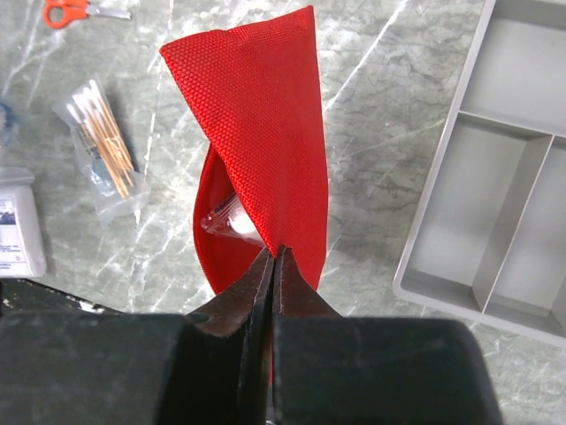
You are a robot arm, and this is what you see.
Prompt: the depth at the surface at (517,262) (centimetres)? No need to be exact.
Response: 29

Prompt: What's the depth to the surface at (285,171) (centimetres)? No need to be exact.
Response: 14

Prompt: I'd like the distance from the camera to the surface at (387,266). (Unit: centimetres) No need to be exact.
Response: 31

Prompt: Tell me how far into the scene the surface at (157,301) sits, measured from the camera. (Unit: centimetres) No need to be exact.
Response: 36

